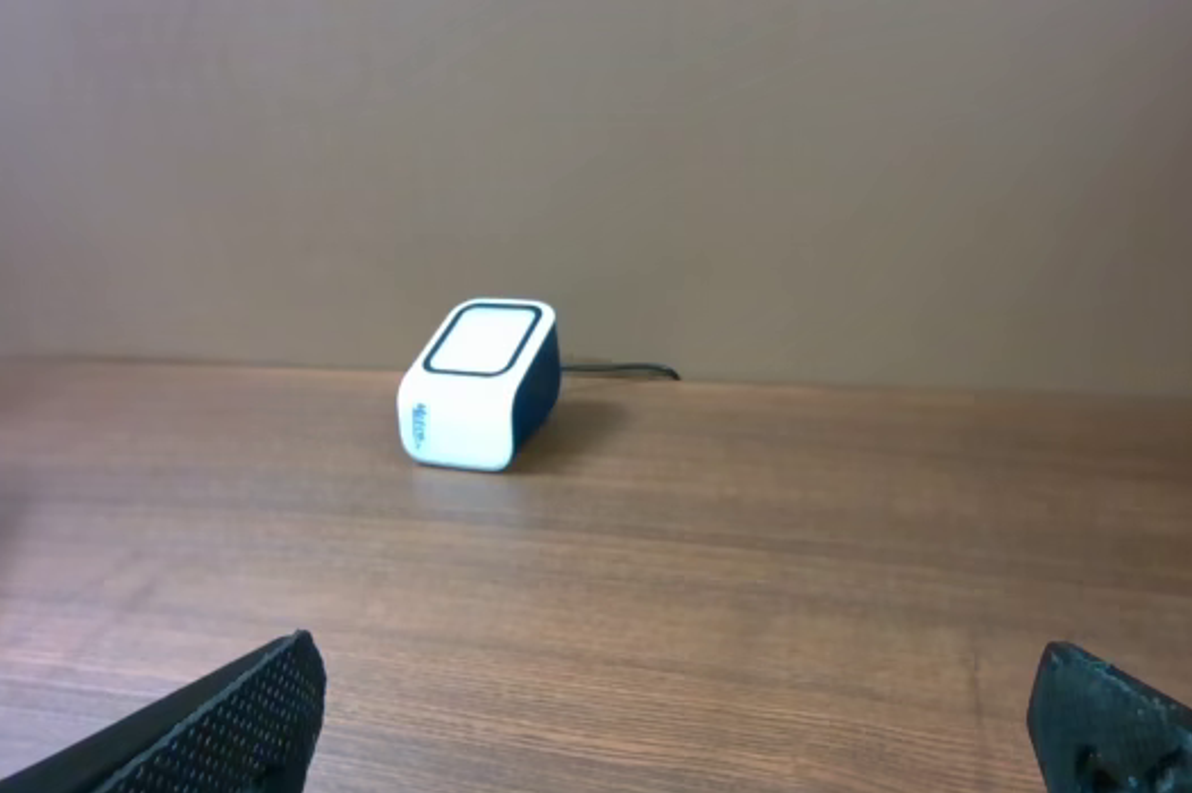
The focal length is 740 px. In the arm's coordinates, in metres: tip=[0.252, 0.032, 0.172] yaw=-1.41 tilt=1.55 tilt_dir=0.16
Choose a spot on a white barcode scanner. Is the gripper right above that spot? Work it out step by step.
White barcode scanner: pixel (481, 381)
Where the gripper would land: below the image
Gap right in the image ≈ -0.141 m
Gap up in the image ≈ 0.388 m
Image right, in the arm's axes = (cos(yaw), sin(yaw)) = (cos(-1.41), sin(-1.41)) = (0.160, -0.987)
Image up, in the arm's axes = (-sin(yaw), cos(yaw)) = (0.987, 0.160)
Move = gap right × image right + gap up × image up = -0.141 × (0.160, -0.987) + 0.388 × (0.987, 0.160) = (0.360, 0.201) m
Target = tip + move = (0.252, 0.032) + (0.360, 0.201) = (0.612, 0.233) m
Length of the move = √(0.360² + 0.201²) = 0.412 m
Lined up (within 0.02 m)? 0.412 ≥ 0.02, so no
